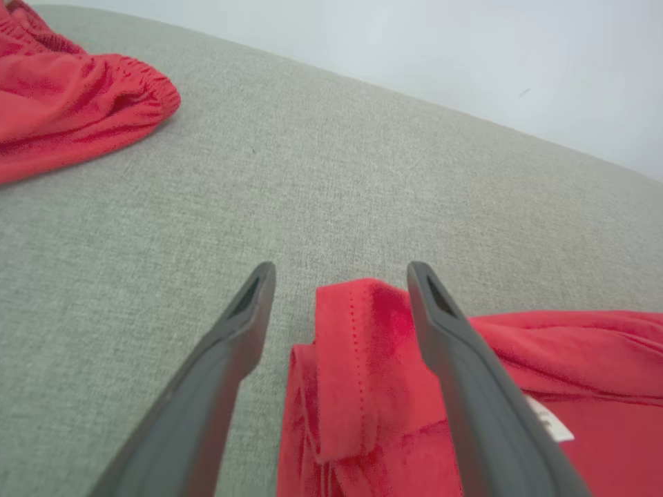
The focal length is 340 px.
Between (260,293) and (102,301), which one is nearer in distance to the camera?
(260,293)

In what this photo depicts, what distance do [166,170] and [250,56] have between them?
17.9 cm

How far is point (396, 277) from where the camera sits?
170 mm

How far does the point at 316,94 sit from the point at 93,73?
0.161 meters

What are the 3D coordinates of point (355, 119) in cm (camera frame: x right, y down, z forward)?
(1.8, -10.0, 26.0)

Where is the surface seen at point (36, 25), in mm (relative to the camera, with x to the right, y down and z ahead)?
(-185, -140, 199)

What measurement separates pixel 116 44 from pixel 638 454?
39.8cm

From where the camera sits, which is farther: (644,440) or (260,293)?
(644,440)

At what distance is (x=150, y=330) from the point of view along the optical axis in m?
0.129

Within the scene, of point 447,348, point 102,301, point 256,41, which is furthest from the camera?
point 256,41

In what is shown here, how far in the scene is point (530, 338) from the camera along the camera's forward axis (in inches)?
5.48

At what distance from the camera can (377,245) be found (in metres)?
0.180

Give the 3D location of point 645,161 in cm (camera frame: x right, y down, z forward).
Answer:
(53.2, -14.7, 54.6)

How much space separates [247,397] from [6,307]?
0.094m

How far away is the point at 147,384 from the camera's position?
119 millimetres

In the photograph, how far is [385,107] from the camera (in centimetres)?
29.2

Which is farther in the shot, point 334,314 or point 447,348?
point 334,314

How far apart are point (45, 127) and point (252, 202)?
0.321 feet

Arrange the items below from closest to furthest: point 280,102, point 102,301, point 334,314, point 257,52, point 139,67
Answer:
point 334,314 → point 102,301 → point 139,67 → point 280,102 → point 257,52

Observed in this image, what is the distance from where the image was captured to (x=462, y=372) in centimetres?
7.0

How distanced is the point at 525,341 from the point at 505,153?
0.215m

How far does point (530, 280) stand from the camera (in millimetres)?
194

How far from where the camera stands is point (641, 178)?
0.386m
